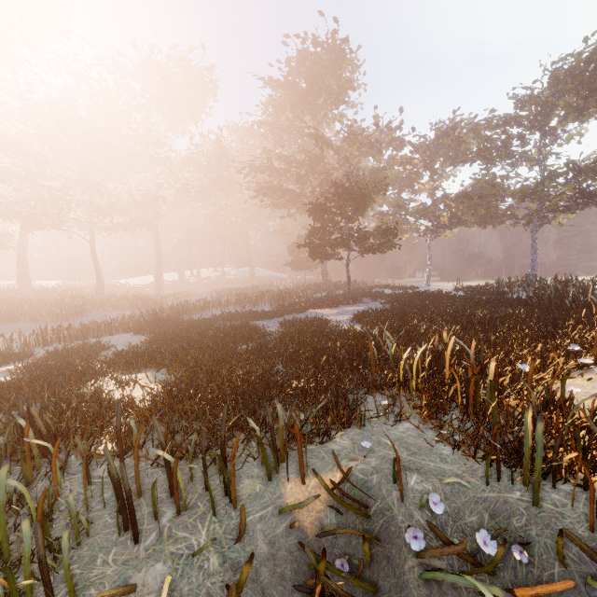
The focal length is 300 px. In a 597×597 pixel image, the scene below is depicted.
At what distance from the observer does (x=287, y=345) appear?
10.3m

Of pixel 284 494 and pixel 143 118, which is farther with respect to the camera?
pixel 143 118

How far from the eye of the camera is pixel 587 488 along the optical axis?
333 centimetres

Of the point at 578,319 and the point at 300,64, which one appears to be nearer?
the point at 578,319

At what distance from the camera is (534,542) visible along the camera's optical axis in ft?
10.2

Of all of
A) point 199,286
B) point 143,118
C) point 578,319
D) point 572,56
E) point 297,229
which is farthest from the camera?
point 199,286

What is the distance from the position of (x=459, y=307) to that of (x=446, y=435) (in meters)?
12.1

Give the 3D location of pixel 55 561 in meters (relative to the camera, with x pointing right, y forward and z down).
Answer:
(-2.54, 3.12, 2.74)

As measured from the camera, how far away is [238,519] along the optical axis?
3531 millimetres

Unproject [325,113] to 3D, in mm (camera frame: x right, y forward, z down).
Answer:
(2942, 33031, -20490)

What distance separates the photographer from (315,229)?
2270 cm

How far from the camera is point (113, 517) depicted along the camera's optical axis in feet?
12.2

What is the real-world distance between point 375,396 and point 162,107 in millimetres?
51912

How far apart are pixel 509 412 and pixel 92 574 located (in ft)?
20.2

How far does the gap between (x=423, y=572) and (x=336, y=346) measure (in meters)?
7.13

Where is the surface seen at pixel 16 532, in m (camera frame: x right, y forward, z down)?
(-3.15, 3.33, 2.61)

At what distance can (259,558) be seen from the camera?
3.34m

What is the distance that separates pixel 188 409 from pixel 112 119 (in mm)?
46472

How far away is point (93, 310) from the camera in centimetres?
3173

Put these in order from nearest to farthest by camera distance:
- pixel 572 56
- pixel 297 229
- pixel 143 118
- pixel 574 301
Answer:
pixel 574 301, pixel 572 56, pixel 143 118, pixel 297 229

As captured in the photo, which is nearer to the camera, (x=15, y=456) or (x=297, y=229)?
(x=15, y=456)

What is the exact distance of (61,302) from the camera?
97.1 feet

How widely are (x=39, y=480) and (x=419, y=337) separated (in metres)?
9.54
